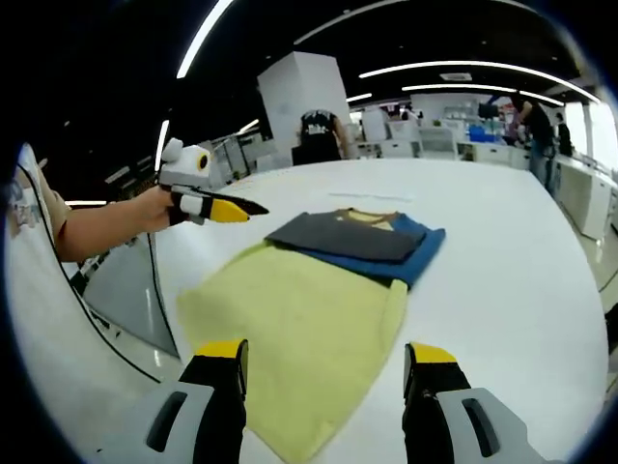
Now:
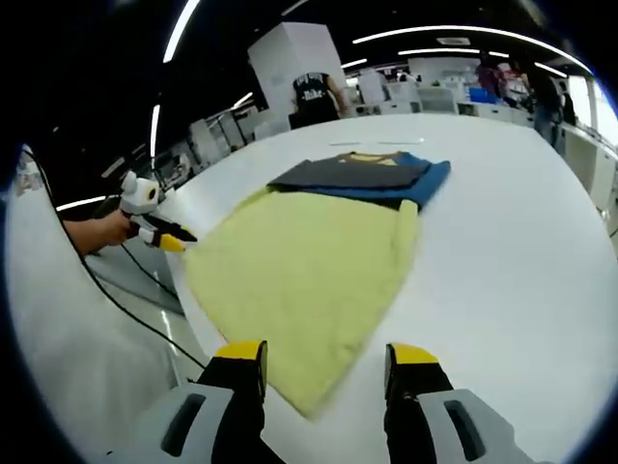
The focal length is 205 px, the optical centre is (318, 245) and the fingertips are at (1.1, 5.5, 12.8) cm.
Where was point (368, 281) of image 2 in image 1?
[353, 364]
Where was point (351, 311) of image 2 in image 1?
[336, 391]
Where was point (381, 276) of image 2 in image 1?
[365, 361]
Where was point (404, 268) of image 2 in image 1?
[387, 352]
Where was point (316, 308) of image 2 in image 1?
[304, 384]
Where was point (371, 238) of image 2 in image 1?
[359, 319]
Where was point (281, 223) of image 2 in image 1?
[276, 288]
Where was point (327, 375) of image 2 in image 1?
[311, 443]
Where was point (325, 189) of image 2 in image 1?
[321, 254]
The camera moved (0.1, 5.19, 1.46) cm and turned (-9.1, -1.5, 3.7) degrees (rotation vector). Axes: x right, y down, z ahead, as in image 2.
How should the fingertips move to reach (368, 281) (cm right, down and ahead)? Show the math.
Same point in image 1: (353, 364)
Lens distortion: too large to triangulate
Depth by eye ≈ 16.6 cm
Right of the camera = (x - centre x) · depth / focal length = (368 - 318) · 16.6 / 205 = 4.0 cm
Down from the camera = (y - centre y) · depth / focal length = (281 - 245) · 16.6 / 205 = 2.9 cm
From the fingertips = (right, down, depth) - fingertips = (4.0, 2.9, 16.6) - (1.1, 5.5, 12.8) = (2.9, -2.6, 3.8) cm
Between the fingers? no
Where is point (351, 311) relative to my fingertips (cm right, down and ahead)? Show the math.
Same point in image 1: (336, 391)
Lens distortion: too large to triangulate
Depth by eye ≈ 15.0 cm
Right of the camera ≈ 2.5 cm
Down from the camera ≈ 5.1 cm
From the fingertips = (right, down, depth) - fingertips = (2.5, 5.1, 15.0) - (1.1, 5.5, 12.8) = (1.4, -0.4, 2.2) cm
Between the fingers? no
